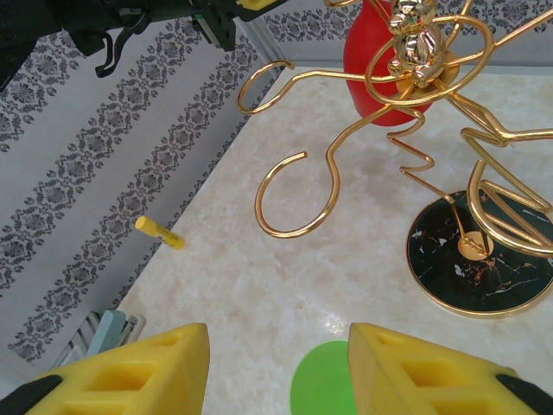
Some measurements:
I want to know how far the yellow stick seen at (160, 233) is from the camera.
25.1 inches.
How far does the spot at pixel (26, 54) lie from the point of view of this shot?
9.1 inches.
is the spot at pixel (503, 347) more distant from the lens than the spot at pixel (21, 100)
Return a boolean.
False
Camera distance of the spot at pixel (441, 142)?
19.5 inches.
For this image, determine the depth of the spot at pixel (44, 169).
23.5 inches.
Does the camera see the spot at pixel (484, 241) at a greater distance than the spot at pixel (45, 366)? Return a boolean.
False
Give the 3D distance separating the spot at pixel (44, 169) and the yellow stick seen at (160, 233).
9.0 inches.
